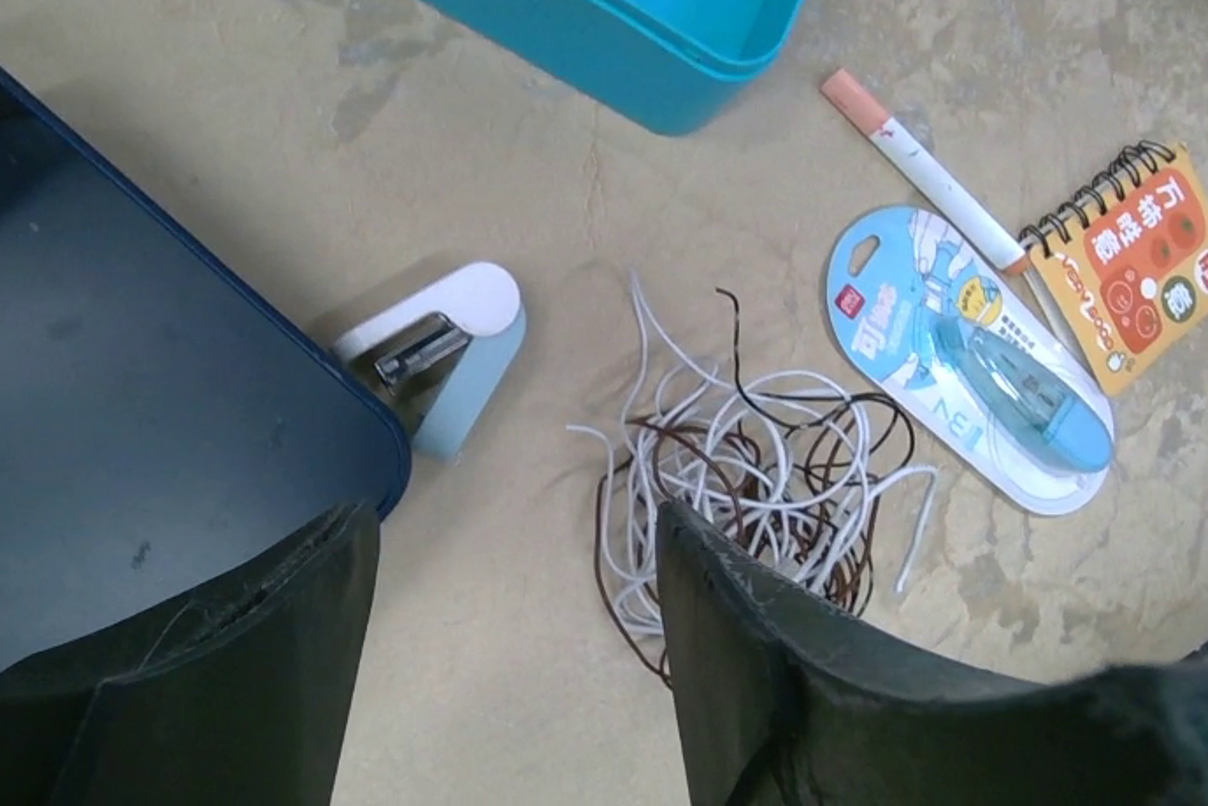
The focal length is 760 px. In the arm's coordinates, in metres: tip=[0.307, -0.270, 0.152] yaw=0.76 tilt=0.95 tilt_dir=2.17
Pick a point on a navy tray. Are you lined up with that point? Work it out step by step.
Navy tray: at (9, 403)
Spot straight below the gripper: (450, 495)
Gap right in the image ≈ -0.147 m
Gap up in the image ≈ 0.032 m
Image right, in the arm's axes = (cos(yaw), sin(yaw)) = (cos(0.76), sin(0.76)) = (0.725, 0.689)
Image up, in the arm's axes = (-sin(yaw), cos(yaw)) = (-0.689, 0.725)
Move = gap right × image right + gap up × image up = -0.147 × (0.725, 0.689) + 0.032 × (-0.689, 0.725) = (-0.129, -0.078) m
Target = tip + move = (0.307, -0.270) + (-0.129, -0.078) = (0.178, -0.348) m
Length of the move = √((-0.129)² + (-0.078)²) = 0.151 m
Lined up (within 0.02 m)? 0.151 ≥ 0.02, so no
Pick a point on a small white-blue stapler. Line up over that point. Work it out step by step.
Small white-blue stapler: at (439, 350)
Spot straight below the gripper: (450, 495)
Gap right in the image ≈ -0.007 m
Gap up in the image ≈ 0.051 m
Image right, in the arm's axes = (cos(yaw), sin(yaw)) = (cos(0.76), sin(0.76)) = (0.725, 0.689)
Image up, in the arm's axes = (-sin(yaw), cos(yaw)) = (-0.689, 0.725)
Move = gap right × image right + gap up × image up = -0.007 × (0.725, 0.689) + 0.051 × (-0.689, 0.725) = (-0.040, 0.032) m
Target = tip + move = (0.307, -0.270) + (-0.040, 0.032) = (0.267, -0.238) m
Length of the move = √((-0.040)² + 0.032²) = 0.051 m
Lined up before the move (within 0.02 m)? 0.051 ≥ 0.02, so no
